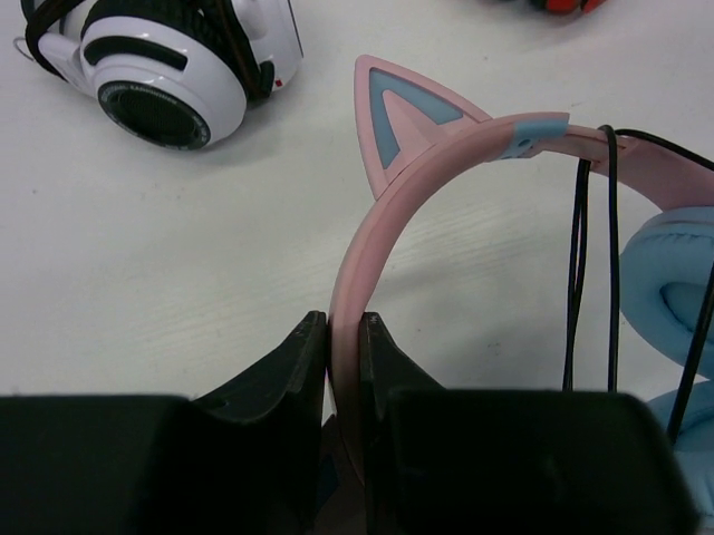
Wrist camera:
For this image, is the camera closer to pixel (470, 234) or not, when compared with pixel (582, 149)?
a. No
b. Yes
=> a.
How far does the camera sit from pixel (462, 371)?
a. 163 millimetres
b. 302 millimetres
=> b.
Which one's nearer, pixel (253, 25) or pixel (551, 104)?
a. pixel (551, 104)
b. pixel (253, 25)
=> b.
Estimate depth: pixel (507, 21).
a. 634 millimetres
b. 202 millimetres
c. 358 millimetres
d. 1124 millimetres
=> c.
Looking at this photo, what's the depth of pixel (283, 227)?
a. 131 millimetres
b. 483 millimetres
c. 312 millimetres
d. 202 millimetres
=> c.
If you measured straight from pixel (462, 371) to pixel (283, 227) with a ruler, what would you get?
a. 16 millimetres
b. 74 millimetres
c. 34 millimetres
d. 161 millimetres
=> d.
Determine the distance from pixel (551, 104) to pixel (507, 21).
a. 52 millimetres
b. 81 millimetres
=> b.
